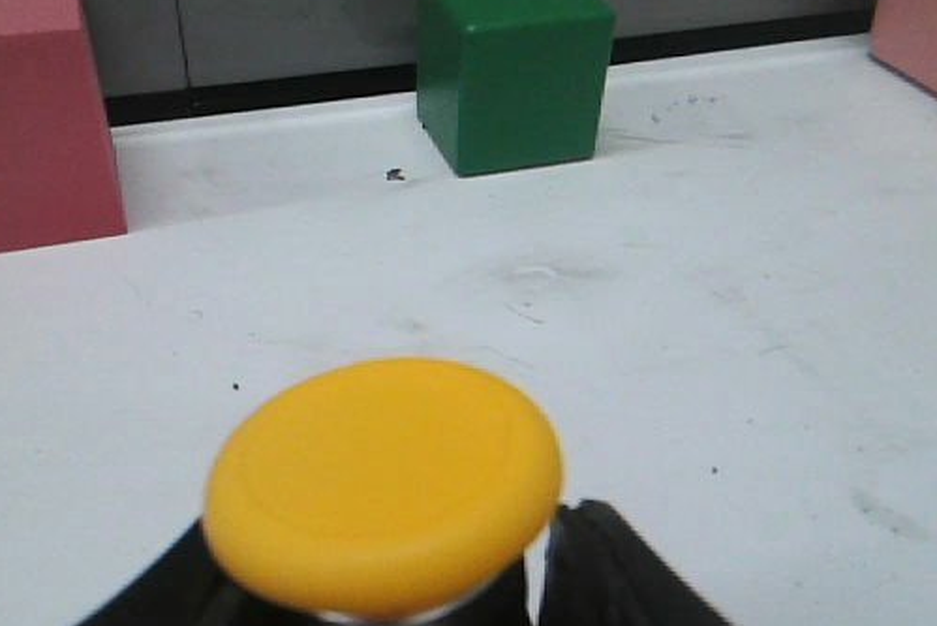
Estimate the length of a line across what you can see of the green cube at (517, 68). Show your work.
Real span ≈ 6.4 cm
Endpoints: (417, 68), (605, 68)
Apparent span = 605 − 417 = 188 px
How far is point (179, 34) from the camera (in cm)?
31.4
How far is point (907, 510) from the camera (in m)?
0.196
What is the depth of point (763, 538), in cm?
18.8
